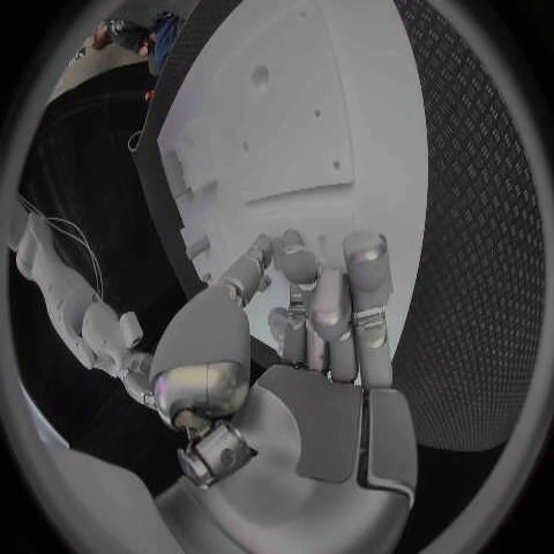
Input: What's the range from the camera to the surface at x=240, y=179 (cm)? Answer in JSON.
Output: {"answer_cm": 14.2}
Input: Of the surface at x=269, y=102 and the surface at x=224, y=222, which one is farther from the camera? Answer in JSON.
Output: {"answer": "surface at x=224, y=222"}
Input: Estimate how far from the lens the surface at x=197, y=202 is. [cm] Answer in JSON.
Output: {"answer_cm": 22.0}
